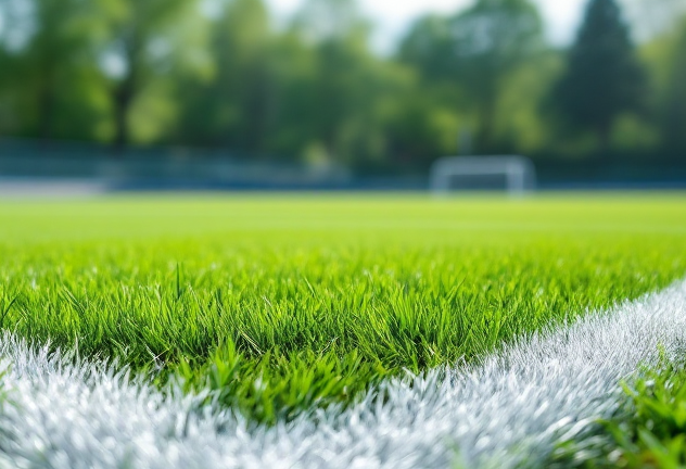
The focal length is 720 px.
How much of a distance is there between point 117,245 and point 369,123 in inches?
1673

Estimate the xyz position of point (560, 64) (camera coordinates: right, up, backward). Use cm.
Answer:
(1316, 1043, -4449)

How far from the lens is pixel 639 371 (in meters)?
1.45

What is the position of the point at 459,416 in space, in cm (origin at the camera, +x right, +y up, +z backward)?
(18, -29, -118)

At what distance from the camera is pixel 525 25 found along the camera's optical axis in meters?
45.2

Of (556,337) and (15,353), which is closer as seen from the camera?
(15,353)

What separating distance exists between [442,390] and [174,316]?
69 centimetres

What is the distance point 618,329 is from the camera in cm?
183

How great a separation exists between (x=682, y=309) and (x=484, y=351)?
83cm

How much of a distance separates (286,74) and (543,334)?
4357cm

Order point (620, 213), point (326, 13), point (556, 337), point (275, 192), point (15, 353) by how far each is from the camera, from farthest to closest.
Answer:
point (326, 13)
point (275, 192)
point (620, 213)
point (556, 337)
point (15, 353)

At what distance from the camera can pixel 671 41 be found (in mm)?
42919

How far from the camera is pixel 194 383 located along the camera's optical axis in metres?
1.32

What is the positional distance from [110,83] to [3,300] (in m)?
35.7

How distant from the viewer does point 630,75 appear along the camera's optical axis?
41.3m

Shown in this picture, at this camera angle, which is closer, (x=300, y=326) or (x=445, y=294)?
(x=300, y=326)

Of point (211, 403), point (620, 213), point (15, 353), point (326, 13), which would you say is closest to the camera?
point (211, 403)

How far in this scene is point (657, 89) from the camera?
4276 centimetres

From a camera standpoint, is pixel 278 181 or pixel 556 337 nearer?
pixel 556 337

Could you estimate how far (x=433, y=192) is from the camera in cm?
3874

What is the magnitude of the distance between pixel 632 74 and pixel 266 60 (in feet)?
69.6

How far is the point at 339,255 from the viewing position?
3518 mm

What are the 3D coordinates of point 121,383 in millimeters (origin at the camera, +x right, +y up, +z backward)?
(-420, -280, -1339)
